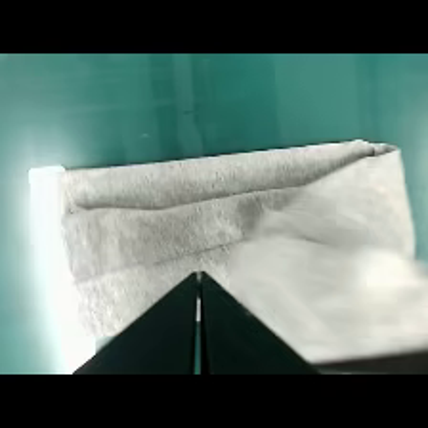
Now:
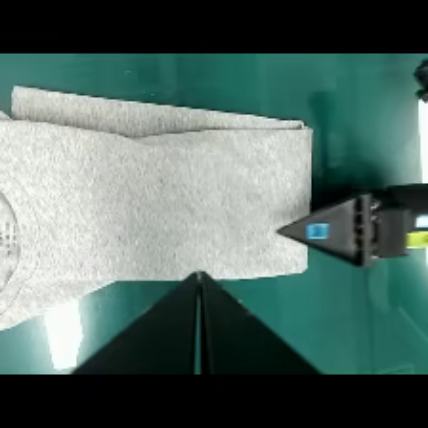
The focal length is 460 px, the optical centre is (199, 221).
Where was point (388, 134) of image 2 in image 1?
out of view
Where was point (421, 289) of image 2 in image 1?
out of view
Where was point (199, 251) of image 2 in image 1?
hidden
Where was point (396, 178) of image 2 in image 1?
out of view
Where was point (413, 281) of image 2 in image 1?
out of view
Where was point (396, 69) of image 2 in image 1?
out of view
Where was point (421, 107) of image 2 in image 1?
out of view
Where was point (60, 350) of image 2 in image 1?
out of view
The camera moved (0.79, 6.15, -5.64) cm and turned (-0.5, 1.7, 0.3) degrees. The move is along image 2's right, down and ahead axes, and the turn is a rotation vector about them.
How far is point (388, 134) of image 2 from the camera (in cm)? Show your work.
Same point in image 1: out of view, so can't triangulate
Estimated depth ≈ 42.8 cm
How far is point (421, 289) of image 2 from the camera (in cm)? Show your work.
Same point in image 1: out of view, so can't triangulate
Estimated depth ≈ 46.5 cm
